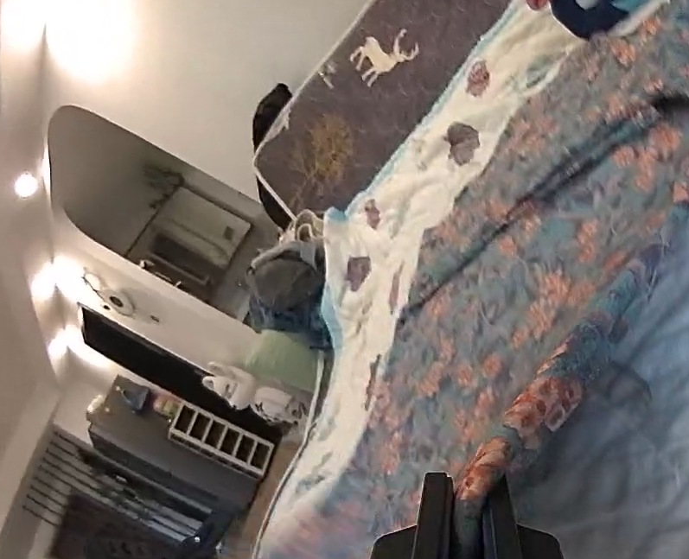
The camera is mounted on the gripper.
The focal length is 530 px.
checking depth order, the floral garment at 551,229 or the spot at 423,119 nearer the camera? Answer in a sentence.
The floral garment at 551,229 is closer.
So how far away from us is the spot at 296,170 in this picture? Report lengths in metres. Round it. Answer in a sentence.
It's 1.8 metres away.
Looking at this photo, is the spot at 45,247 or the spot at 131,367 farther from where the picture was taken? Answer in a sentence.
The spot at 131,367, it's more distant.
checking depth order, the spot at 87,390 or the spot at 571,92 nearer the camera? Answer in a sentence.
The spot at 571,92 is closer.
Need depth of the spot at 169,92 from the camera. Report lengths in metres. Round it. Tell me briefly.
Roughly 2.1 metres from the viewpoint.
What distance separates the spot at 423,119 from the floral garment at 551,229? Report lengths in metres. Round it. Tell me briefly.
Best guess: 1.0 metres.
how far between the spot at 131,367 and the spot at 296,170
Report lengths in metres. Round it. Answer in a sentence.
I'd say 3.1 metres.
